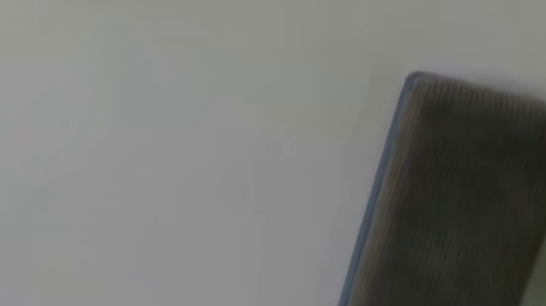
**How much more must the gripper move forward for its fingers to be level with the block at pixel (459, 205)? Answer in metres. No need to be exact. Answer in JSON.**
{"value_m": 0.12}

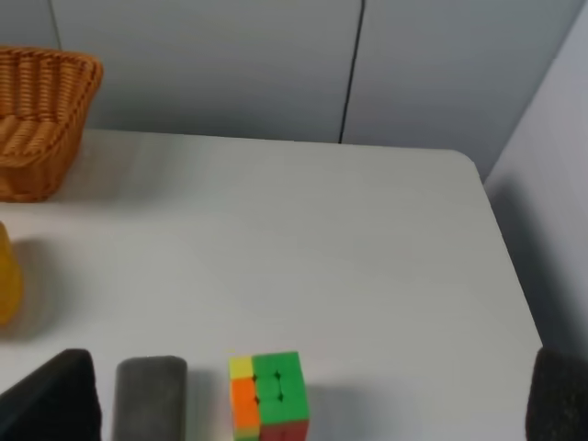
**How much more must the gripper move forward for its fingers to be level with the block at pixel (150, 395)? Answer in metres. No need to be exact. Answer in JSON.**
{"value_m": 0.23}

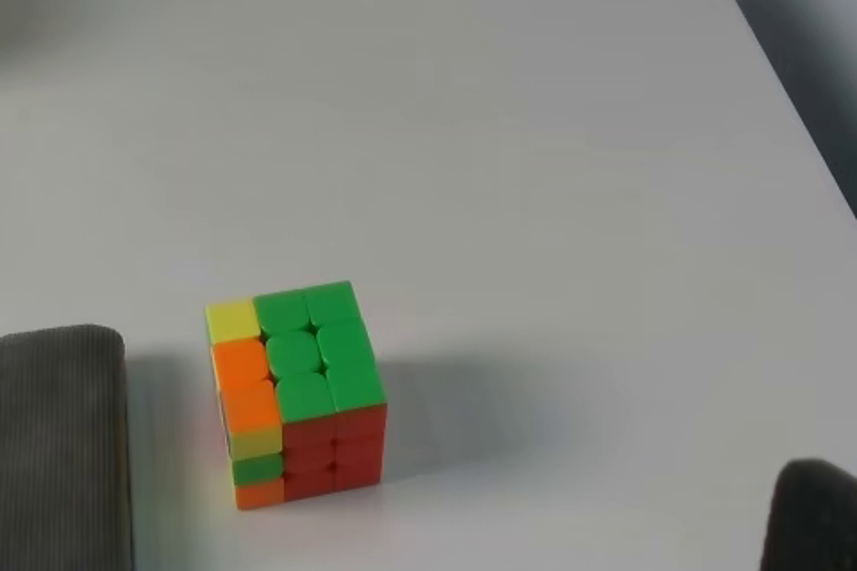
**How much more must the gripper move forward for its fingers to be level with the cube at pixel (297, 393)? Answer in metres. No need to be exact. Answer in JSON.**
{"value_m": 0.19}

